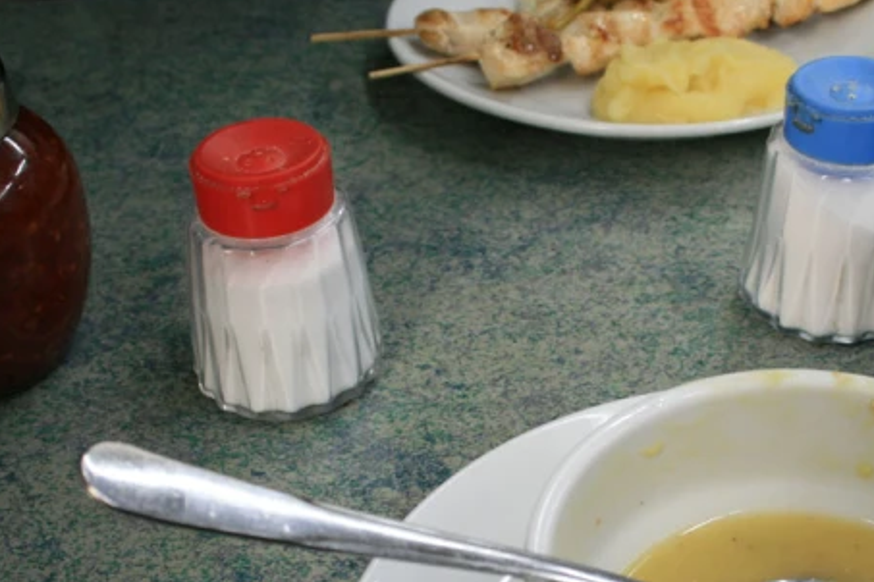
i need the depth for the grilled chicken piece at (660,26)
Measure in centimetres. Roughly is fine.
70 centimetres
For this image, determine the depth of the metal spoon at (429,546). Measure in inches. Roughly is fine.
15 inches
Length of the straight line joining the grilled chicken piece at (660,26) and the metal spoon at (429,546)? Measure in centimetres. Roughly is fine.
36 centimetres
